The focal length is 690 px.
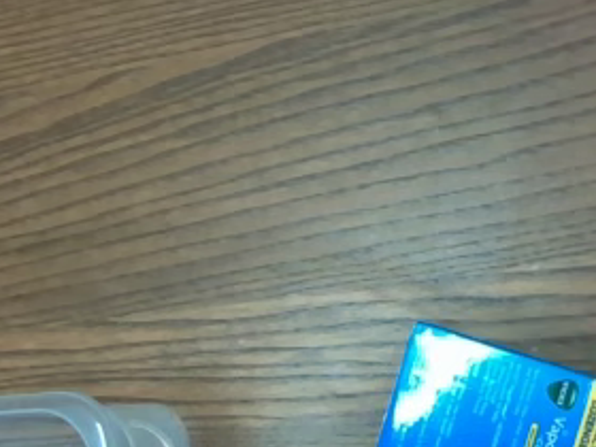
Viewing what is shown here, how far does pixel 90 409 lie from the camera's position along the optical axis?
209mm

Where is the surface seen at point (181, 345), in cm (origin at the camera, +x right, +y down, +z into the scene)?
(-5.3, 5.6, 31.2)

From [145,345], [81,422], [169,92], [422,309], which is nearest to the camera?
[81,422]

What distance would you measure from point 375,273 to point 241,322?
6.4 centimetres

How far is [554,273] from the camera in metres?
0.286

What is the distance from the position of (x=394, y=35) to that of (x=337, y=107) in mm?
42

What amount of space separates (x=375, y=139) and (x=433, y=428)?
129 mm

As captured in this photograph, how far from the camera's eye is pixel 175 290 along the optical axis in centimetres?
31.7

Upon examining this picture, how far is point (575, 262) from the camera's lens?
0.285 meters

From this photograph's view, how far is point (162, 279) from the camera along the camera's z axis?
31.9 cm

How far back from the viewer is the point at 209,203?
322 mm

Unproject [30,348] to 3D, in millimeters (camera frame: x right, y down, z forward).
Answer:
(-128, 60, 326)

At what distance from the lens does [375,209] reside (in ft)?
1.005

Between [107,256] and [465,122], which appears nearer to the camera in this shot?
[465,122]

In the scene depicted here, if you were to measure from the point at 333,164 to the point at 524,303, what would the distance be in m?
0.103

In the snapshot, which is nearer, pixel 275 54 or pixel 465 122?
pixel 465 122

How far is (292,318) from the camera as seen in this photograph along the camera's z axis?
0.304m

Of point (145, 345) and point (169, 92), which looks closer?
point (145, 345)

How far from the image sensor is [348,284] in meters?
0.302

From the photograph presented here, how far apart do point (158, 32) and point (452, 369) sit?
0.213 meters

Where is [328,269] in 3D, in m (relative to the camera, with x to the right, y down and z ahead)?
(0.014, 0.021, 0.305)

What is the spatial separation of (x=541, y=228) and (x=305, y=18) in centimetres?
14.5

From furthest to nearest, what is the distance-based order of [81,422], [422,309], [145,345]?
1. [145,345]
2. [422,309]
3. [81,422]
